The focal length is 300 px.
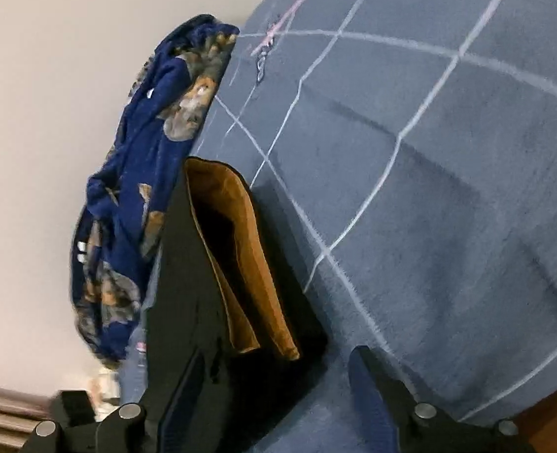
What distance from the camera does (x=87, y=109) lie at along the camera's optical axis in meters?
0.534

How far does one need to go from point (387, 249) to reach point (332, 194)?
0.052m

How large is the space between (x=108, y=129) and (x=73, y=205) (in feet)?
0.702

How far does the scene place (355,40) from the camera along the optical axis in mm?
180

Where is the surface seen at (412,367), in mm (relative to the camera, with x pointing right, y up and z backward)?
(51, -51, -97)

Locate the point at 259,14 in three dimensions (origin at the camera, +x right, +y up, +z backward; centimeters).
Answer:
(-3.0, 35.8, -42.0)

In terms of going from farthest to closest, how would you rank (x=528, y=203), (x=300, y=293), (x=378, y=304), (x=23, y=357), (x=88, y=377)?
(x=88, y=377)
(x=23, y=357)
(x=300, y=293)
(x=378, y=304)
(x=528, y=203)

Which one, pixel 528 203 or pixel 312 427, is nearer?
pixel 528 203

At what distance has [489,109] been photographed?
0.092m

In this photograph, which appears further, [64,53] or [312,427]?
[64,53]

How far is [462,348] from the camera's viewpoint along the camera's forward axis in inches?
3.27

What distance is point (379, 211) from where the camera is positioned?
13.3cm

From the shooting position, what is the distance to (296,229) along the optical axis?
185 millimetres

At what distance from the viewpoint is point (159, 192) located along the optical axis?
503 millimetres

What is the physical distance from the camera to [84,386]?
97.4cm

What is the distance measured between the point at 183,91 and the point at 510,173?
0.536 m

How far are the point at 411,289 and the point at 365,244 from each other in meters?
0.033

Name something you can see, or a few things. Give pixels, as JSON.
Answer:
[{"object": "pants", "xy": [197, 283]}]
